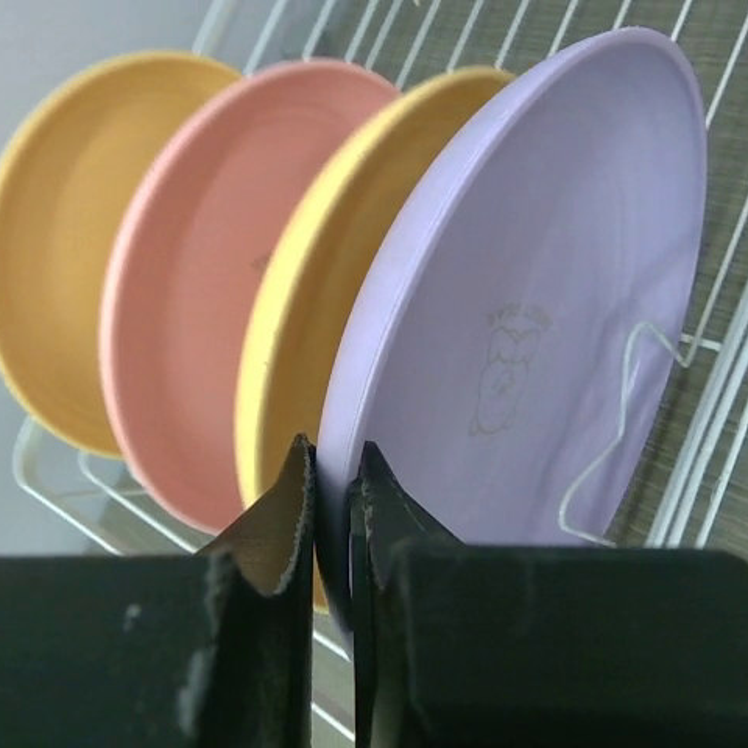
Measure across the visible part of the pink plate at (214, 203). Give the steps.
Actual span ≈ 15.3 cm
Edge pixels: (139, 478), (295, 63)
Span in pixels = √((295 − 139)² + (478 − 63)²) = 443 px
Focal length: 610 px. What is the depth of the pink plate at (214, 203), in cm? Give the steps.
Depth = focal length × actual span / span in pixels = 610 × 15.3 / 443 = 21.1 cm
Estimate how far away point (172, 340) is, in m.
0.219
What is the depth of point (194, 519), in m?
0.234
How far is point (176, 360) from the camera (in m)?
0.223
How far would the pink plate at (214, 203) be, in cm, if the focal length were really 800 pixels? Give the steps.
Depth = focal length × actual span / span in pixels = 800 × 15.3 / 443 = 27.6 cm
